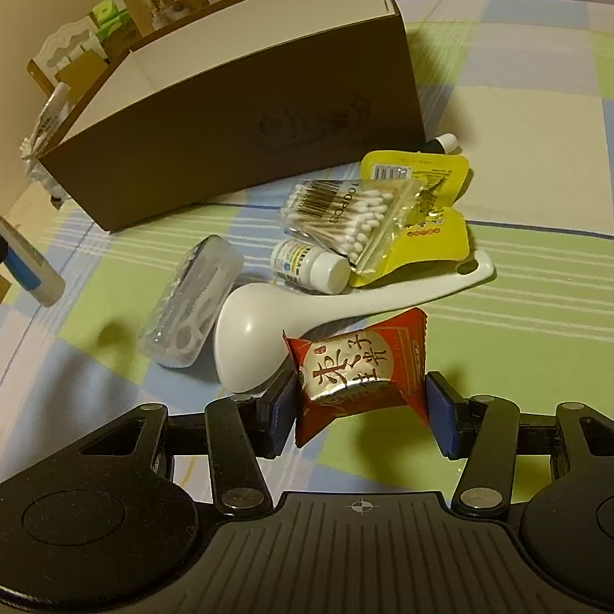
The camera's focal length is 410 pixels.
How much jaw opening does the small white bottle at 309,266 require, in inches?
I'd put it at 1.0 in.
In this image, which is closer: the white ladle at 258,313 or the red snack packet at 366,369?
Going with the red snack packet.
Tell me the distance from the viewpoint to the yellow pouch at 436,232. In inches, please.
Looks like 9.7 in.
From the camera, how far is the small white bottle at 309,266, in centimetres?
Looks like 24.9 cm.
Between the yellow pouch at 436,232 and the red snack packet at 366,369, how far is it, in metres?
0.136 m or so.
